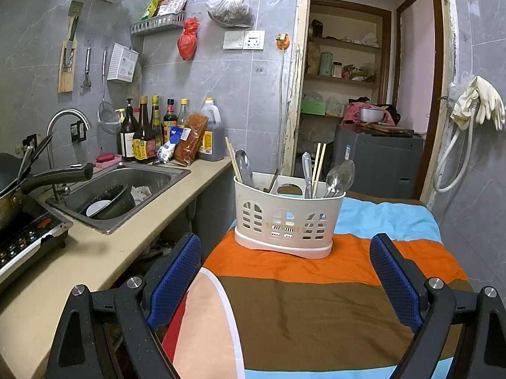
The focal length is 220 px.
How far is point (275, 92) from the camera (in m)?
0.86
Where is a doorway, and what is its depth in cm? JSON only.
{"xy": [382, 89], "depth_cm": 188.6}
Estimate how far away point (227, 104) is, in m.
0.88
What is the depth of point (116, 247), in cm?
32.3
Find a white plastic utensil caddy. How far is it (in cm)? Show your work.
Location: (273, 221)
Edges: (236, 207), (336, 223)
Size in the image = √((336 - 236)² + (223 - 207)²) = 101 px
Actual size ≈ 17.5 cm
Distance from the camera = focal length · actual size / size in the image = 220 · 17.5 / 101 = 38.1 cm
